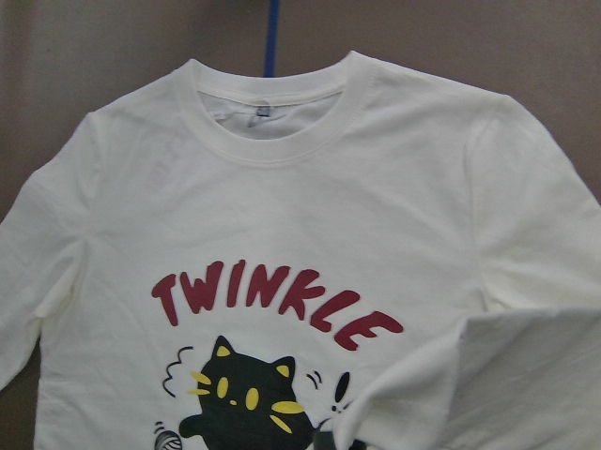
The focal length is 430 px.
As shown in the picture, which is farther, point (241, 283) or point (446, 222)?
point (241, 283)

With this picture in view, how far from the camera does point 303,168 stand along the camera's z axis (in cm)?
40.2

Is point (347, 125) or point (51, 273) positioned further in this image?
point (51, 273)

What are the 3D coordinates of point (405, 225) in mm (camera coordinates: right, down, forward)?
(88, 2, 370)

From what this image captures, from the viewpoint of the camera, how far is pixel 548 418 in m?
0.271

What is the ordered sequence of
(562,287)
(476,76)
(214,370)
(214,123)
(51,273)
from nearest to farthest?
(562,287) → (476,76) → (214,370) → (214,123) → (51,273)

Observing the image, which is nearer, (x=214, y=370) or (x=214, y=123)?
(x=214, y=370)

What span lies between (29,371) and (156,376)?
0.164m

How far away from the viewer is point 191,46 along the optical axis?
45.2 cm

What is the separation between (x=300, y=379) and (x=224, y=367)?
0.240 ft

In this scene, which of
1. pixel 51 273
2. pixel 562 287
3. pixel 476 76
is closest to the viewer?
pixel 562 287

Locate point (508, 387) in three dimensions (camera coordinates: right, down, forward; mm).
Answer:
(125, 100, 263)

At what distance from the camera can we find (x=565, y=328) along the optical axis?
0.252m

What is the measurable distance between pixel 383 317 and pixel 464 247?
0.290 ft

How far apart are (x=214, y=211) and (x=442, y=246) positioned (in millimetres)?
213

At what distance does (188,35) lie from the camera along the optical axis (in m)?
0.455

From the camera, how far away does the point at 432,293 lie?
358mm

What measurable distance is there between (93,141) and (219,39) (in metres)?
0.176

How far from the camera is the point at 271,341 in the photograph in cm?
39.0

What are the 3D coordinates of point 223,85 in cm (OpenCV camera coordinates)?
(-7.9, -13.9, 43.6)

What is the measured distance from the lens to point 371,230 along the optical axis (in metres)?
0.378

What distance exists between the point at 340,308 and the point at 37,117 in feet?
1.351

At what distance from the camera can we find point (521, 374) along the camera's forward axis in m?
0.260
